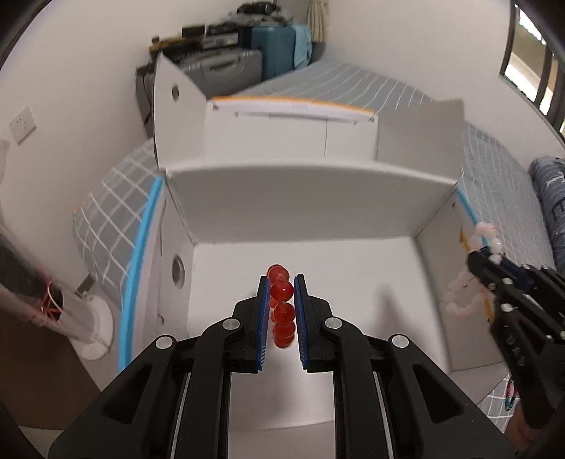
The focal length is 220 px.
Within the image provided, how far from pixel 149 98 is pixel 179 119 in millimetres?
538

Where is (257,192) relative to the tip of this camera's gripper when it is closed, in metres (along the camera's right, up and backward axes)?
(-0.022, 0.072, -0.074)

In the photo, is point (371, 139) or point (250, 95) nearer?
point (371, 139)

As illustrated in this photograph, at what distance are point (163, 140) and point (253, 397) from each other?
0.27 m

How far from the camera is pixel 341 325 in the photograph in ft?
0.24

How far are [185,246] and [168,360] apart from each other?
0.19 meters

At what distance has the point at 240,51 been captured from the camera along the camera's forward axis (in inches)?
24.06

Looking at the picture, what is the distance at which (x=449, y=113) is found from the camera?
20.1 cm

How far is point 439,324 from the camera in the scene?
221mm

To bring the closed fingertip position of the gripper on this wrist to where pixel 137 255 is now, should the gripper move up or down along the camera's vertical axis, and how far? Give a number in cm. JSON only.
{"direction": "up", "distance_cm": 1.9}

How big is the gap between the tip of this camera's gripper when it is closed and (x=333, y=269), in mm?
149

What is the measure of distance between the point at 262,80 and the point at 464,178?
86.3 centimetres

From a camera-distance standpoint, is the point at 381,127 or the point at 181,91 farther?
the point at 381,127

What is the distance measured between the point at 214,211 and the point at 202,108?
222 mm

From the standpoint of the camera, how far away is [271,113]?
36.4 centimetres

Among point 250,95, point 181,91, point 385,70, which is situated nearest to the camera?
point 181,91

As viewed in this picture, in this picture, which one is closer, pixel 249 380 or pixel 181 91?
pixel 249 380

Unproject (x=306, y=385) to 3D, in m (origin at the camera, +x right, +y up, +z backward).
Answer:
(0.027, -0.159, -0.184)

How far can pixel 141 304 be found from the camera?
0.384 feet

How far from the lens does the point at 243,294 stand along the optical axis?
0.24 m

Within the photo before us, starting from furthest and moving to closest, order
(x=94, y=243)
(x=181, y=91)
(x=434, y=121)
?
(x=94, y=243) > (x=434, y=121) > (x=181, y=91)

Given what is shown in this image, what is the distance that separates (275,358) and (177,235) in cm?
16.3

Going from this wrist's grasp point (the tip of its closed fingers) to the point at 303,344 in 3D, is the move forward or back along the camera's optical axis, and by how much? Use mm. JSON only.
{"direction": "back", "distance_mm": 59}

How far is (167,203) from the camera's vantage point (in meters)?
0.18

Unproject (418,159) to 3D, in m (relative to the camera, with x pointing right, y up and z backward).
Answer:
(0.221, 0.117, -0.286)

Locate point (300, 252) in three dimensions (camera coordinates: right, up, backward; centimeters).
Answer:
(2.4, -2.7, -27.4)

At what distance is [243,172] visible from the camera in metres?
0.18
